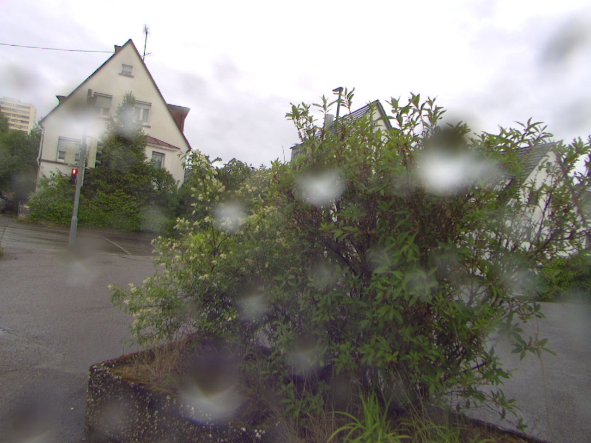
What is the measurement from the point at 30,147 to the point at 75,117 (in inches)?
225

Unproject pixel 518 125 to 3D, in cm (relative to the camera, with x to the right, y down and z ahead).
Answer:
(120, -50, 254)

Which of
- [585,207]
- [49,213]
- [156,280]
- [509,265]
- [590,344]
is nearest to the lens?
[585,207]

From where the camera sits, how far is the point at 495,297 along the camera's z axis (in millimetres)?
2209

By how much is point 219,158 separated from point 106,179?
16619 mm

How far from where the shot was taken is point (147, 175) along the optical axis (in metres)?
25.0

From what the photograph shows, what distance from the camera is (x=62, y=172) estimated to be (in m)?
25.7

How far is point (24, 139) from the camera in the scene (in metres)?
28.8

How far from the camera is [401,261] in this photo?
207 centimetres

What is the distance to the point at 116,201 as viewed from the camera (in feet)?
77.8

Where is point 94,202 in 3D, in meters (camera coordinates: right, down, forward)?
(-10.66, -0.99, 23.53)

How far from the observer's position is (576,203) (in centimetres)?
212

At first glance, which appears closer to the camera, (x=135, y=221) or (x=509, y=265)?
(x=509, y=265)

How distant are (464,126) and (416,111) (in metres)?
0.53

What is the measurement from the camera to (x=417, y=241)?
235 cm

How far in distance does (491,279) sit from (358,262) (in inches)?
26.2

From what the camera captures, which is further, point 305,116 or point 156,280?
point 156,280

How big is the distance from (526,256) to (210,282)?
7082 millimetres

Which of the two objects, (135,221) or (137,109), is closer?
(135,221)

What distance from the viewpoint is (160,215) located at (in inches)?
989

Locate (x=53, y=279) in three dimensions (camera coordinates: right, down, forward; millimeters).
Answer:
(-3986, 920, 7294)

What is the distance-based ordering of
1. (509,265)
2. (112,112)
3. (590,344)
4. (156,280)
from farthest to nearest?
(112,112) > (156,280) > (590,344) > (509,265)

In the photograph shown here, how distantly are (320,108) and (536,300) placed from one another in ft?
4.80
